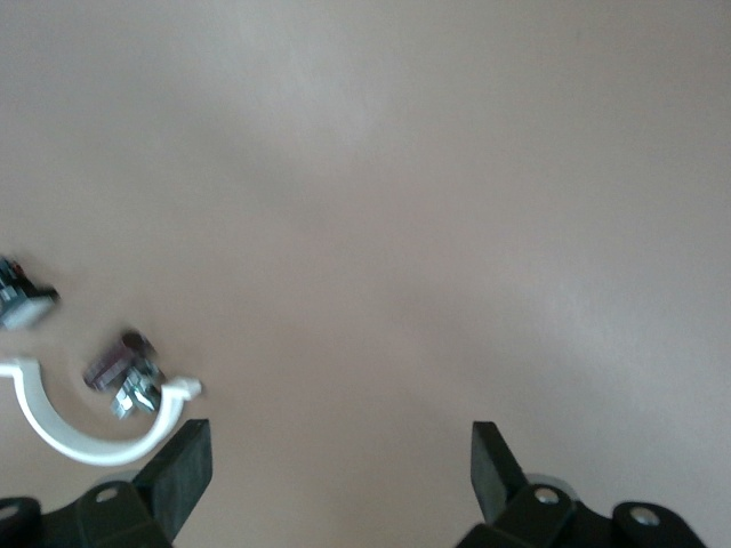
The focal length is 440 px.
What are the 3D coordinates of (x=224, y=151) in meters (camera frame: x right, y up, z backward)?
(-0.130, 0.115, -0.396)

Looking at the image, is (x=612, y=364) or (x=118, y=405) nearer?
(x=612, y=364)

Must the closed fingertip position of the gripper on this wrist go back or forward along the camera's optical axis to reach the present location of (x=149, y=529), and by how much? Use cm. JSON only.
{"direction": "back", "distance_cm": 7.7}

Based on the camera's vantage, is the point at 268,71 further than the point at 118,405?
No

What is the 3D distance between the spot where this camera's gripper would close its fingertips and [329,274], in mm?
253

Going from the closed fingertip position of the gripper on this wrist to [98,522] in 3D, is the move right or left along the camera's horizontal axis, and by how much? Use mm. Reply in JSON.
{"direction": "left", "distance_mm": 49}

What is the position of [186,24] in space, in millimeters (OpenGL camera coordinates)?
(-158, 220, -380)

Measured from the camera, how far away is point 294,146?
0.39 m

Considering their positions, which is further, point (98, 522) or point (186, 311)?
point (186, 311)

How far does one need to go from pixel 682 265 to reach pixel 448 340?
212 millimetres

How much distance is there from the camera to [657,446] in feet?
1.34

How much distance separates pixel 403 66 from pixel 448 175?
98mm

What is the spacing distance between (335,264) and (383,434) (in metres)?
0.17

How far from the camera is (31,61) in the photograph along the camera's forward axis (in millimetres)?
396

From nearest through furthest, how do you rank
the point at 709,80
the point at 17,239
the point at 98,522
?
the point at 98,522, the point at 709,80, the point at 17,239

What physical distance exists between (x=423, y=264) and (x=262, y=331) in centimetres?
16.5

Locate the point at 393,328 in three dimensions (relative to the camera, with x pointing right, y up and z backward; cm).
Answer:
(2.3, -4.6, -41.1)

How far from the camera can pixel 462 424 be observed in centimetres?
42.1

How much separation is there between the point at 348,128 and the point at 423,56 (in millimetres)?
85

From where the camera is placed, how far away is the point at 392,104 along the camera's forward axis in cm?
37.7

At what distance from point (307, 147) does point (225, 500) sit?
0.36 metres

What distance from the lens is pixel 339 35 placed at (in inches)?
14.61

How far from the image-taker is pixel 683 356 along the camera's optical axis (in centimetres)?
39.3

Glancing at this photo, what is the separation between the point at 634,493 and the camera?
0.42 meters

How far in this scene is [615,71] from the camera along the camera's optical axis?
1.177ft

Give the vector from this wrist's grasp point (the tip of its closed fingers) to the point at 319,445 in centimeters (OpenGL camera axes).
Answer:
(-3.9, -10.3, -27.3)

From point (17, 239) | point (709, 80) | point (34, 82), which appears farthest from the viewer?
point (17, 239)
